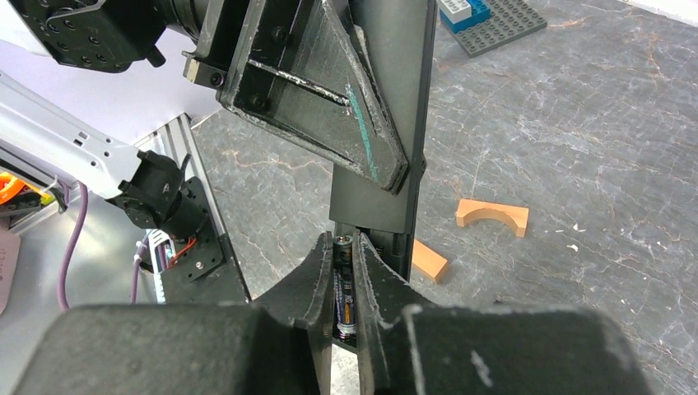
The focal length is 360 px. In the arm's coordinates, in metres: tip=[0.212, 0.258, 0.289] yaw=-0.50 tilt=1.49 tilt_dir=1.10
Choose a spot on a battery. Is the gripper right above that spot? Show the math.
Battery: pixel (344, 283)
Where the gripper would land: (424, 360)
Error right in the picture: about 0.002 m
Error up in the picture: about -0.022 m (measured parallel to the ground, though from here the point appears above the landing spot)
Picture right, in the arm's axes = (cos(yaw), sin(yaw)) = (cos(-0.50), sin(-0.50)) = (0.878, -0.479)
Picture up, in the arm's axes = (-sin(yaw), cos(yaw)) = (0.479, 0.878)
Move = error right * picture right + error up * picture up = 0.002 * (0.878, -0.479) + (-0.022) * (0.479, 0.878) = (-0.009, -0.020) m
Target = tip + move = (0.212, 0.258) + (-0.009, -0.020) = (0.203, 0.238) m
Distance to move = sqrt((-0.009)^2 + (-0.020)^2) = 0.022 m
Lined up (within 0.02 m)? 0.022 >= 0.02, so no
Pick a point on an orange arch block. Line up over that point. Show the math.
Orange arch block: pixel (492, 216)
Where the gripper would land: (424, 360)
Error right in the picture: about 0.100 m
Error up in the picture: about 0.149 m
Picture right, in the arm's axes = (cos(yaw), sin(yaw)) = (cos(-0.50), sin(-0.50)) = (0.878, -0.479)
Picture up, in the arm's axes = (-sin(yaw), cos(yaw)) = (0.479, 0.878)
Move = error right * picture right + error up * picture up = 0.100 * (0.878, -0.479) + 0.149 * (0.479, 0.878) = (0.159, 0.083) m
Target = tip + move = (0.212, 0.258) + (0.159, 0.083) = (0.371, 0.341) m
Distance to move = sqrt(0.159^2 + 0.083^2) = 0.179 m
Lined up to begin with (within 0.02 m)? 0.179 >= 0.02, so no
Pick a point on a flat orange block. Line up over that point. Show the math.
Flat orange block: pixel (429, 260)
Where the gripper would land: (424, 360)
Error right in the picture: about 0.020 m
Error up in the picture: about 0.097 m
Picture right, in the arm's axes = (cos(yaw), sin(yaw)) = (cos(-0.50), sin(-0.50)) = (0.878, -0.479)
Picture up, in the arm's axes = (-sin(yaw), cos(yaw)) = (0.479, 0.878)
Move = error right * picture right + error up * picture up = 0.020 * (0.878, -0.479) + 0.097 * (0.479, 0.878) = (0.064, 0.076) m
Target = tip + move = (0.212, 0.258) + (0.064, 0.076) = (0.276, 0.334) m
Distance to move = sqrt(0.064^2 + 0.076^2) = 0.099 m
Lined up to begin with (within 0.02 m)? 0.099 >= 0.02, so no
